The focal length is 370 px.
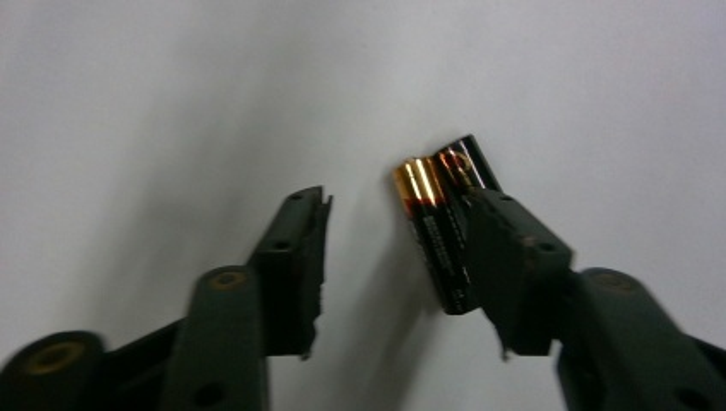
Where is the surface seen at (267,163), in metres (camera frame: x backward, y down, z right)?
(-0.127, -0.015, -0.032)

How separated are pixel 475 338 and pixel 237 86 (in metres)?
0.118

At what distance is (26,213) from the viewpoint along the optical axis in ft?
0.421

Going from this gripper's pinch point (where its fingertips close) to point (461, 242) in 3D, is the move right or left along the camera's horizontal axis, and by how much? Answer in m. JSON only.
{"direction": "right", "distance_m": 0.020}

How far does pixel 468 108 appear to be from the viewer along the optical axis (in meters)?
0.126

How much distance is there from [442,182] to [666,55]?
9.0 cm

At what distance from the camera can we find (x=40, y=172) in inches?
5.05

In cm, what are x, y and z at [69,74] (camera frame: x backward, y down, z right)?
(-12.8, -4.6, -10.2)

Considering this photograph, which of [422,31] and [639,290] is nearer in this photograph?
[639,290]

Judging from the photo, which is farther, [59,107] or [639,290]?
[59,107]

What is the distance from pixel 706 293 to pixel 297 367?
140mm

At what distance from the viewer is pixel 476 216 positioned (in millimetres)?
89

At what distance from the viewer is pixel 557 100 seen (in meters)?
0.125

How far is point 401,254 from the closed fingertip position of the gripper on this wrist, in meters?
0.016

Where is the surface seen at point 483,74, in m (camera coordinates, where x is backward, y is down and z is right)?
(-0.126, -0.045, 0.041)

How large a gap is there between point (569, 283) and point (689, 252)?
91 mm

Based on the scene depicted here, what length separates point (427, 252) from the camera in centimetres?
11.4

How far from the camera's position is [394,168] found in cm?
11.7

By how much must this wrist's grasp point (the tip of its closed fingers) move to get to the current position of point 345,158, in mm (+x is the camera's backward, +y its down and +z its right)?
(-13, -24, -16)

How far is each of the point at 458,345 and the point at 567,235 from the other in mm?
52

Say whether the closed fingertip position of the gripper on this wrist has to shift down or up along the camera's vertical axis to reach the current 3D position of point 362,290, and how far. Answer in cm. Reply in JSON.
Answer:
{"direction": "down", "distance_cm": 2.1}

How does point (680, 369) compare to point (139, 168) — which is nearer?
point (680, 369)

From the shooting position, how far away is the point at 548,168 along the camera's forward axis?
12.5cm

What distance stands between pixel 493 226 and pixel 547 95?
2.77 inches

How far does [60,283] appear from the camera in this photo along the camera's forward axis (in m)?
0.128
